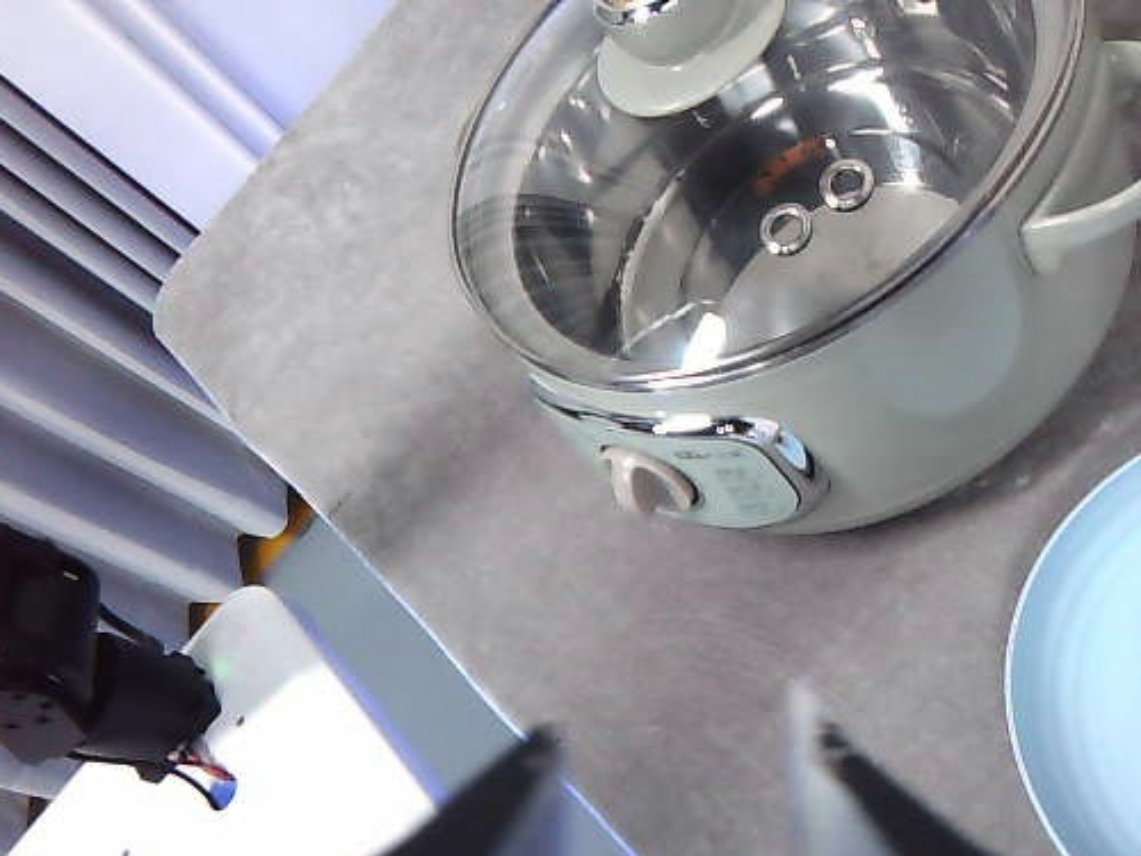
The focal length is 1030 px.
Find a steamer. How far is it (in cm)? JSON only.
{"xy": [918, 366], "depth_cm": 32.9}
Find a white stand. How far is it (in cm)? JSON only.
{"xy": [190, 802], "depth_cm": 59.3}
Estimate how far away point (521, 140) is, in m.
0.430
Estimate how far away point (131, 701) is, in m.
0.512
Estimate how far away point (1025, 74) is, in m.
0.342
